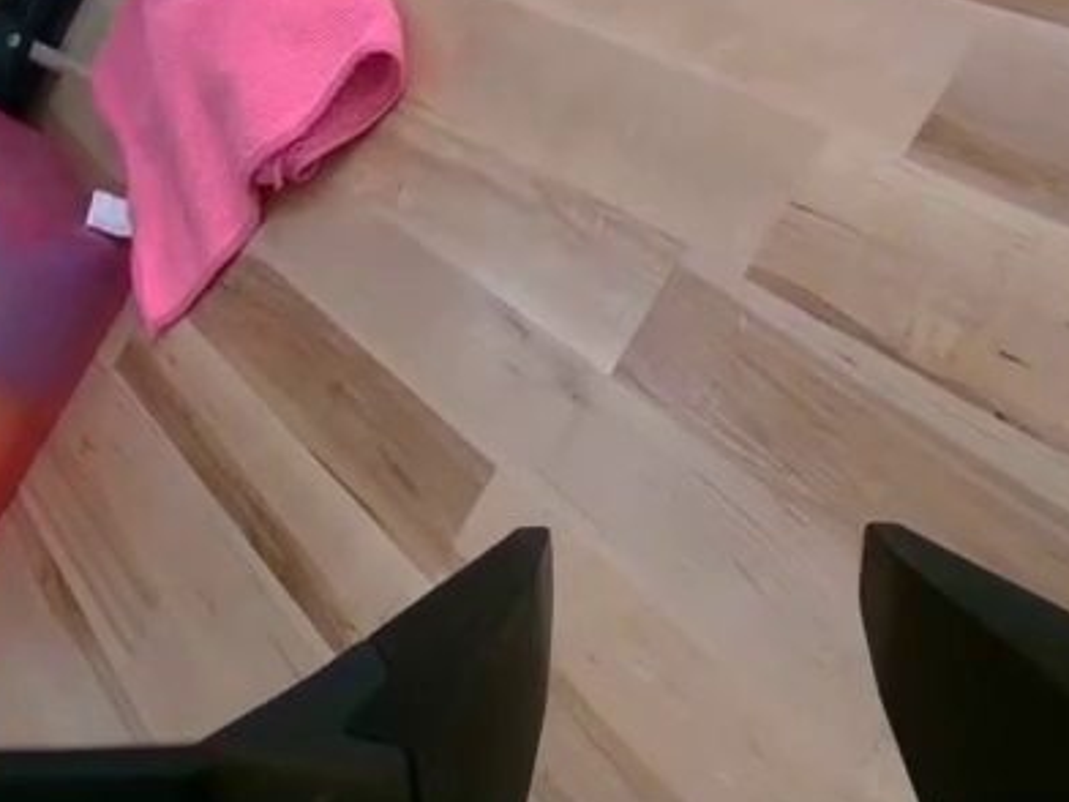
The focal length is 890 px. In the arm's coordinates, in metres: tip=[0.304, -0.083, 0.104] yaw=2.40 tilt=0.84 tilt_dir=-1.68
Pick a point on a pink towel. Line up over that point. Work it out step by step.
Pink towel: at (249, 66)
Spot straight below the gripper: (957, 613)
Error right in the picture: about -0.241 m
Error up in the picture: about 0.220 m
Picture right, in the arm's axes = (cos(yaw), sin(yaw)) = (cos(2.40), sin(2.40)) = (-0.737, 0.675)
Picture up, in the arm's axes = (-sin(yaw), cos(yaw)) = (-0.675, -0.737)
Move = error right * picture right + error up * picture up = -0.241 * (-0.737, 0.675) + 0.220 * (-0.675, -0.737) = (0.029, -0.325) m
Goal = tip + move = (0.304, -0.083) + (0.029, -0.325) = (0.333, -0.408) m
Distance to move = sqrt(0.029^2 + (-0.325)^2) = 0.326 m
Already lined up (within 0.02 m)? 0.326 >= 0.02, so no
